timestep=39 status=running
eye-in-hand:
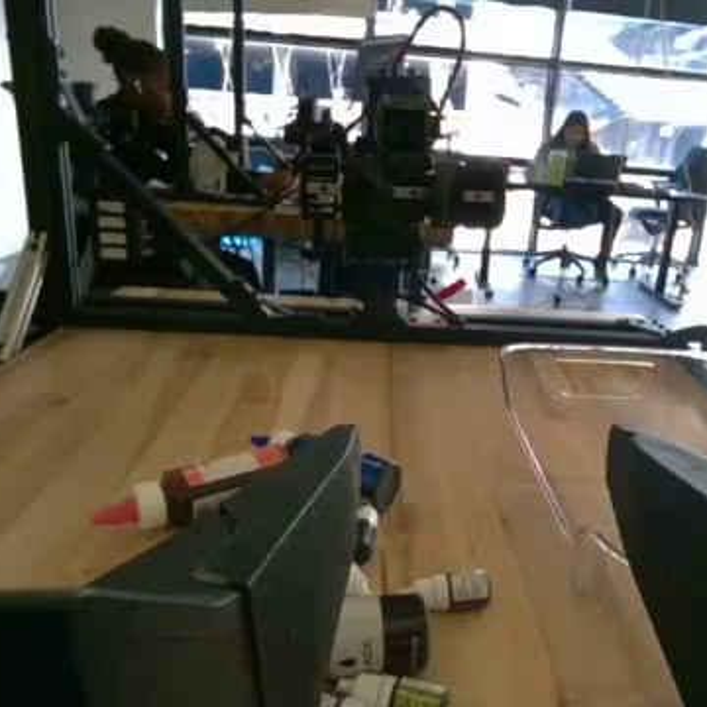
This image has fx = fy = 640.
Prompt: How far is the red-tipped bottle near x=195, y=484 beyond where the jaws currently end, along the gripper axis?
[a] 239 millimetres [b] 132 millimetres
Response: [a]

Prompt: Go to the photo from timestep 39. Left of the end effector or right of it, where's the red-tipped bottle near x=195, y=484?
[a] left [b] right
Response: [a]

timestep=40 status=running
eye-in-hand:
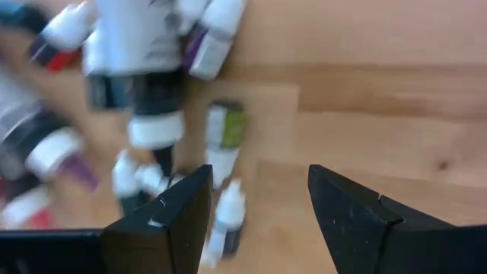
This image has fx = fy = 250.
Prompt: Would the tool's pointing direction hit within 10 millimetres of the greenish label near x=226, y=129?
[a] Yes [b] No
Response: [b]

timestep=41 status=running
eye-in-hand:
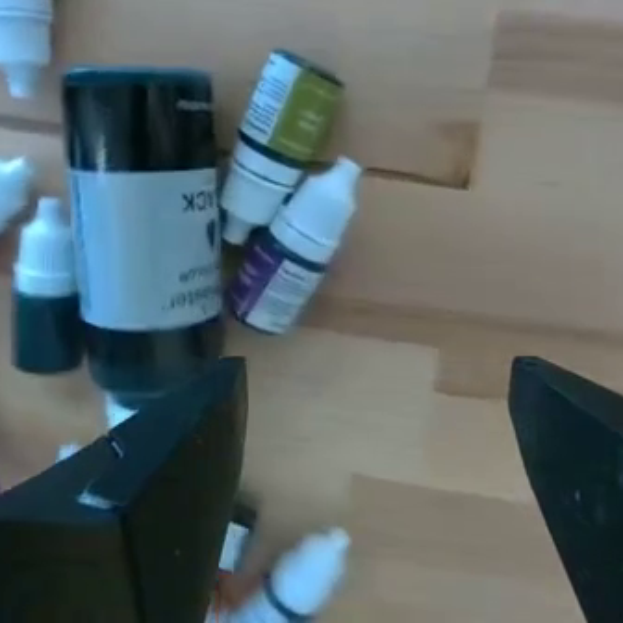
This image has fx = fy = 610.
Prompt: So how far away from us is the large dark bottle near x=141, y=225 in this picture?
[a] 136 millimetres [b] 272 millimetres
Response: [a]

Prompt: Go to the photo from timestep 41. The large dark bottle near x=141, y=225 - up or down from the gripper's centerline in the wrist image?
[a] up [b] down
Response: [a]

